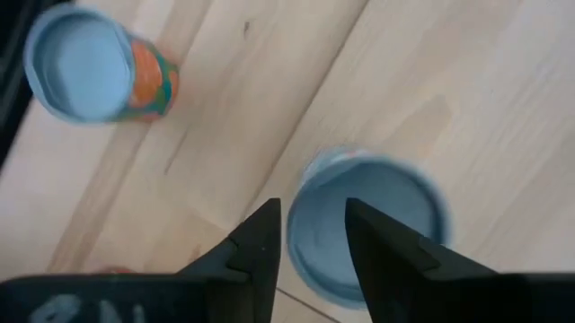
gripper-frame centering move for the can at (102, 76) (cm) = 11 to the left / 4 up
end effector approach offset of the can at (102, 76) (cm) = 7
